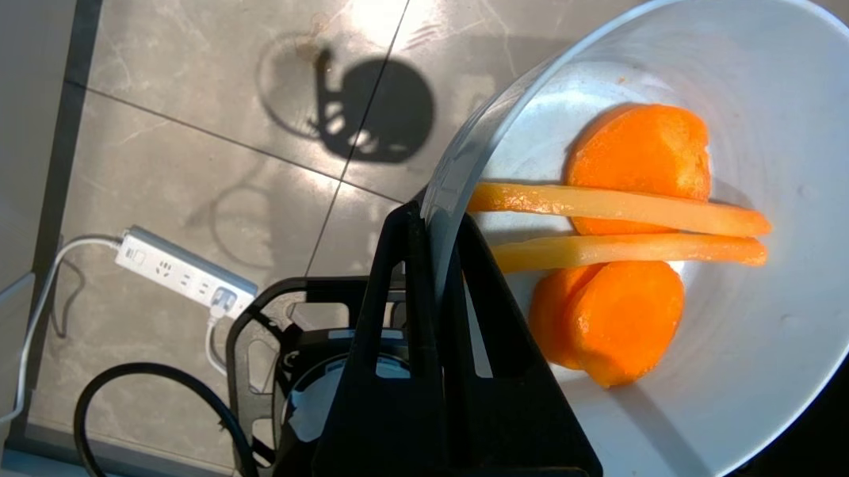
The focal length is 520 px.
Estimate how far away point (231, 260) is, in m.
0.80
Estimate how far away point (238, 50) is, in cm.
69.3
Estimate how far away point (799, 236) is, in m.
0.20
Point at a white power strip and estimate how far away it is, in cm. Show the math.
Location: (149, 256)
Edge pixels: (177, 292), (195, 255)
Span in pixels = sqrt((195 - 177)^2 + (292 - 255)^2) = 41 px
Physical span ≈ 6.2 cm
Distance = focal length * physical span / span in pixels = 520 * 6.2 / 41 = 78.6 cm
